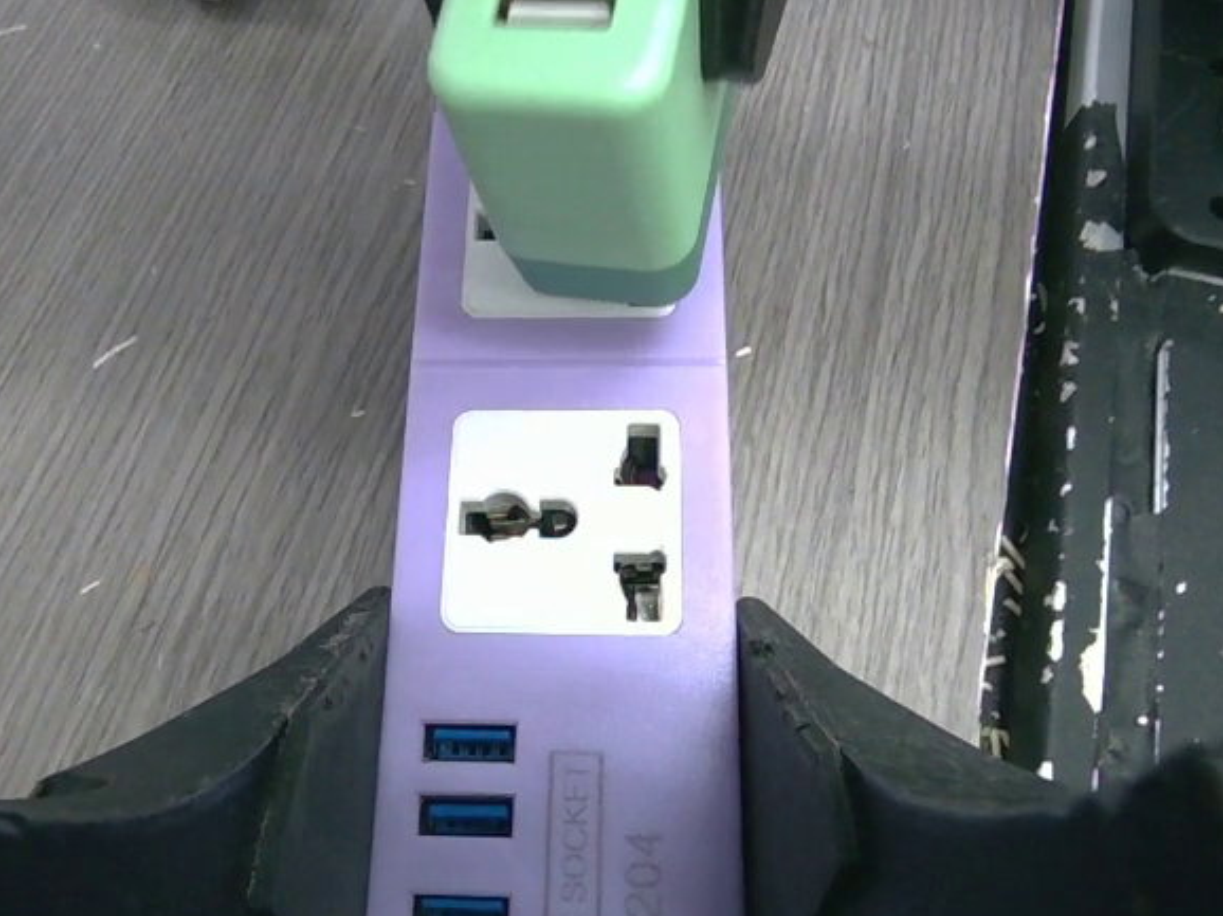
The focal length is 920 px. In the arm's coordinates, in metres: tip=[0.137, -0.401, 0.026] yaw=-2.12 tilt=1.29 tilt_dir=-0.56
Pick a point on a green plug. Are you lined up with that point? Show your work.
Green plug: at (582, 104)
Where the gripper would land if it went straight down: (557, 617)
Error right in the picture ≈ 0.003 m
Error up in the picture ≈ 0.029 m
Picture right, in the arm's axes = (cos(yaw), sin(yaw)) = (cos(-2.12), sin(-2.12)) = (-0.522, -0.853)
Picture up, in the arm's axes = (-sin(yaw), cos(yaw)) = (0.853, -0.522)
Move = error right × picture right + error up × picture up = 0.003 × (-0.522, -0.853) + 0.029 × (0.853, -0.522) = (0.023, -0.018) m
Goal = tip + move = (0.137, -0.401) + (0.023, -0.018) = (0.160, -0.419) m
Distance to move = √(0.023² + (-0.018)²) = 0.029 m
Lined up (within 0.02 m)? 0.029 ≥ 0.02, so no
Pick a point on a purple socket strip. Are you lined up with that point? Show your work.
Purple socket strip: at (614, 866)
Where the gripper would land if it went straight down: (557, 617)
Error right in the picture ≈ 0.007 m
Error up in the picture ≈ -0.039 m
Picture right, in the arm's axes = (cos(yaw), sin(yaw)) = (cos(-2.12), sin(-2.12)) = (-0.522, -0.853)
Picture up, in the arm's axes = (-sin(yaw), cos(yaw)) = (0.853, -0.522)
Move = error right × picture right + error up × picture up = 0.007 × (-0.522, -0.853) + (-0.039) × (0.853, -0.522) = (-0.037, 0.014) m
Goal = tip + move = (0.137, -0.401) + (-0.037, 0.014) = (0.100, -0.387) m
Distance to move = √((-0.037)² + 0.014²) = 0.040 m
Lined up (within 0.02 m)? 0.040 ≥ 0.02, so no
